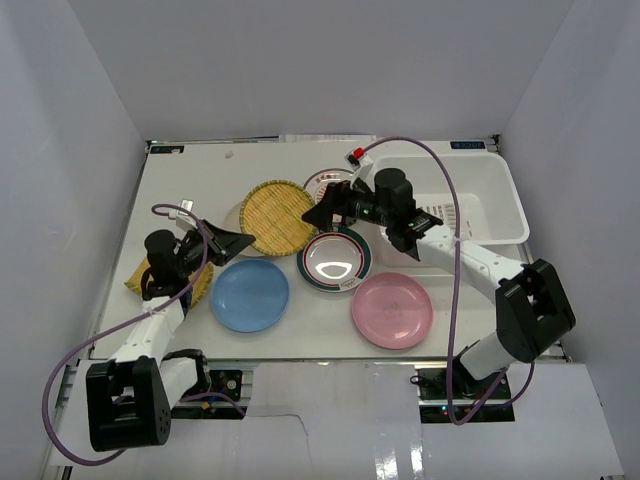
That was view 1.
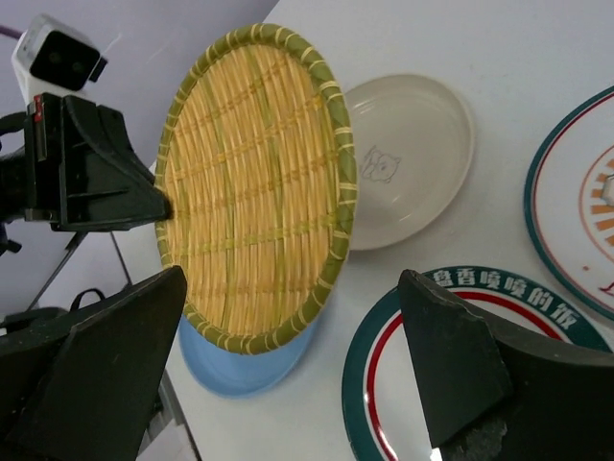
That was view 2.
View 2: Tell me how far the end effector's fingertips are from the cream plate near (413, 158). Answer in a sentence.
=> That's about 10.7 in.
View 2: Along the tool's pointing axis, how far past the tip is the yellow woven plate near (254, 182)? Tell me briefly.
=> 2.6 in.
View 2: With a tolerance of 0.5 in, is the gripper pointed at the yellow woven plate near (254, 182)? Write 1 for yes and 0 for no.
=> 0
